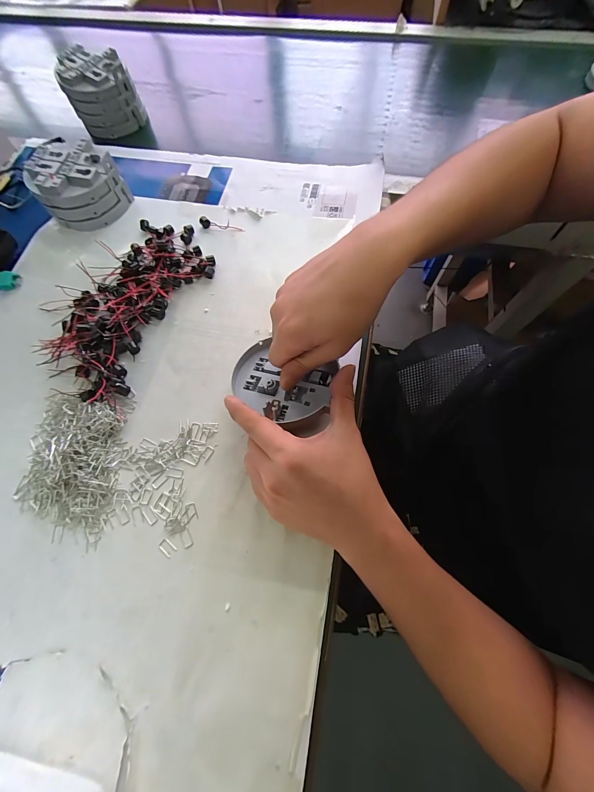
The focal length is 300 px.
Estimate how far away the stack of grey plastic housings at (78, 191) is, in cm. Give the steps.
Edges: (43, 143), (114, 222)
Physical size ≈ 14.0 cm
Size in the image = sqrt((114 - 43)^2 + (222 - 143)^2) = 106 px
Distance = focal length * physical size / size in the image = 300 * 14.0 / 106 = 39.6 cm
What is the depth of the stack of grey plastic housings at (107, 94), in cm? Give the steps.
Edges: (74, 44), (129, 137)
Physical size ≈ 17.0 cm
Size in the image = sqrt((129 - 74)^2 + (137 - 44)^2) = 108 px
Distance = focal length * physical size / size in the image = 300 * 17.0 / 108 = 47.2 cm
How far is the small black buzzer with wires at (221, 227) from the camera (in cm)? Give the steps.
Edges: (199, 222), (244, 230)
Physical size ≈ 6.1 cm
Size in the image = sqrt((244 - 199)^2 + (230 - 222)^2) = 46 px
Distance = focal length * physical size / size in the image = 300 * 6.1 / 46 = 39.8 cm
